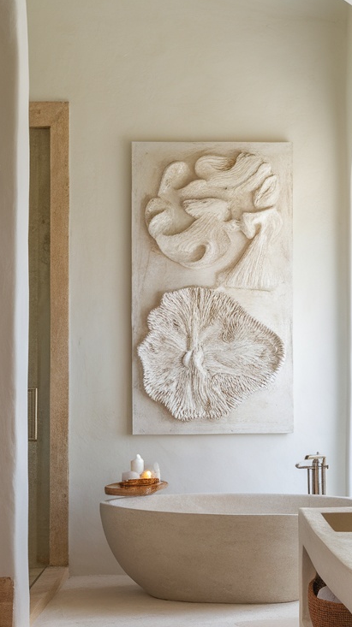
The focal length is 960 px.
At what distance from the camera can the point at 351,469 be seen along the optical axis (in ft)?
17.8

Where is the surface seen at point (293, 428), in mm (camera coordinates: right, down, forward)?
(677, 666, 5492)

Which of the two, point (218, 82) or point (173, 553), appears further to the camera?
point (218, 82)

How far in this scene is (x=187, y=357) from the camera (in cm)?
548

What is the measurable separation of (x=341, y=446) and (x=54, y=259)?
197cm

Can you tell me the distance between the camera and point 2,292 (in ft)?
13.2

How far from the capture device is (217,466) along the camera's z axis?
18.0 ft

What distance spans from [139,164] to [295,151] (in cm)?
91

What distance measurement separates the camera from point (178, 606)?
4558 millimetres

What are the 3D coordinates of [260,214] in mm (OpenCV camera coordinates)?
(487, -566, 5562)

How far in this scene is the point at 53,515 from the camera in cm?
539

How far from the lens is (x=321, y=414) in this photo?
5515 millimetres

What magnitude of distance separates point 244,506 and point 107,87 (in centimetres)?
252

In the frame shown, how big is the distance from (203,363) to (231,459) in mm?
577

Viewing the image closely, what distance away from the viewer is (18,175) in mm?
4102

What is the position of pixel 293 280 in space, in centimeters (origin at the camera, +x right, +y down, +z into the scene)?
(68, -19, 558)

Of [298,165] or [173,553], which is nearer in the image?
[173,553]

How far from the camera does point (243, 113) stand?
5688 mm

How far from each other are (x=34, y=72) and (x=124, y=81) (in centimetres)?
52

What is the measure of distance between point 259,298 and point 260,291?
0.04m
